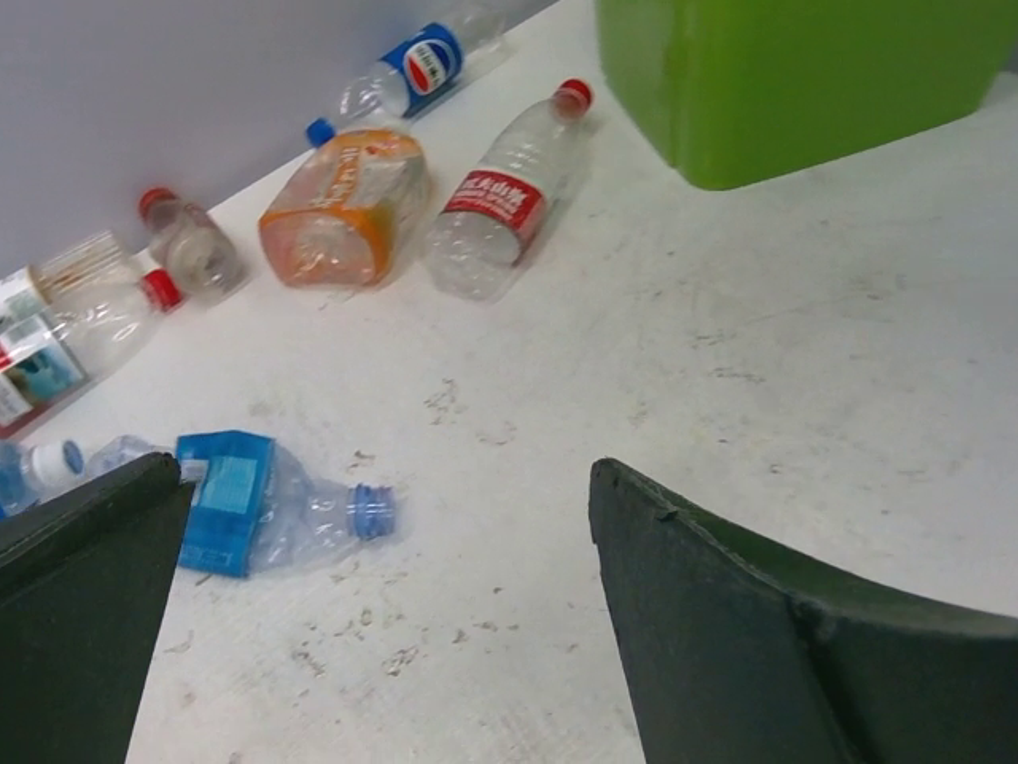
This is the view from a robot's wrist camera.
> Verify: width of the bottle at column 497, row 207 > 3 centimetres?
Yes
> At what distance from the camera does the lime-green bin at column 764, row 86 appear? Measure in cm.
Close to 45.8 centimetres.
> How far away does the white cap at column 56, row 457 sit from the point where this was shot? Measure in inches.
Estimated at 18.5 inches.
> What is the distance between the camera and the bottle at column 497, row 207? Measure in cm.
50.1 centimetres.
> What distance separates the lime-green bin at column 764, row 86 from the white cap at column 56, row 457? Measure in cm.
Roughly 54.2 centimetres.
